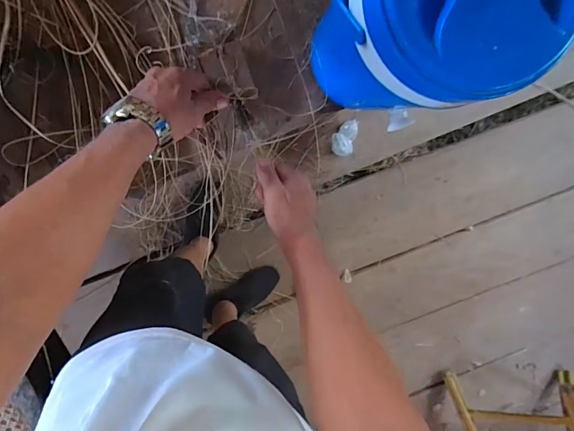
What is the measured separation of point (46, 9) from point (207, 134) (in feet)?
0.777

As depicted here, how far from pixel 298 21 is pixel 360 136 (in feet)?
2.429

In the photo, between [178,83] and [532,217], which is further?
[532,217]

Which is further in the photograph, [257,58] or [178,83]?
[257,58]

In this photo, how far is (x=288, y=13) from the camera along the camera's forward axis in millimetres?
513

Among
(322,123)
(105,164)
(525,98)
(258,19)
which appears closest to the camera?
(105,164)

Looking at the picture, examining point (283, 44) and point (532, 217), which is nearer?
point (283, 44)

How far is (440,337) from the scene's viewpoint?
1428 millimetres

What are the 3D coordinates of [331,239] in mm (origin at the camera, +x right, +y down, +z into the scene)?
(150, 81, 1327)

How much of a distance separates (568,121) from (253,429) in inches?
58.20

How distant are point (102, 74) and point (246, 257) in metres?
0.853

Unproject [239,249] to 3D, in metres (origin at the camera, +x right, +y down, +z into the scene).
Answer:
(-0.158, 0.112, 1.245)

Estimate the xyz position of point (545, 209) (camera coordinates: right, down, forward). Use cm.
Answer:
(90.9, -2.2, 141.3)

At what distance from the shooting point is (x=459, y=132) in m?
1.390

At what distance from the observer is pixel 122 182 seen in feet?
1.162

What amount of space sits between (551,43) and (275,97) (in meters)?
0.311

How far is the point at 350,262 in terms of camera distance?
1.323 m

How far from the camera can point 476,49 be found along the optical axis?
29.4cm

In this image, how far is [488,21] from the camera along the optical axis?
0.951 feet

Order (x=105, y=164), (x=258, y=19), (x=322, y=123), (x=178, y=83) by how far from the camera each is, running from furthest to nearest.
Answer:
1. (x=322, y=123)
2. (x=258, y=19)
3. (x=178, y=83)
4. (x=105, y=164)

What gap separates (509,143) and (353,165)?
0.536 meters

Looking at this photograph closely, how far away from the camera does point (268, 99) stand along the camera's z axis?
524 mm

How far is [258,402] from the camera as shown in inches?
14.54
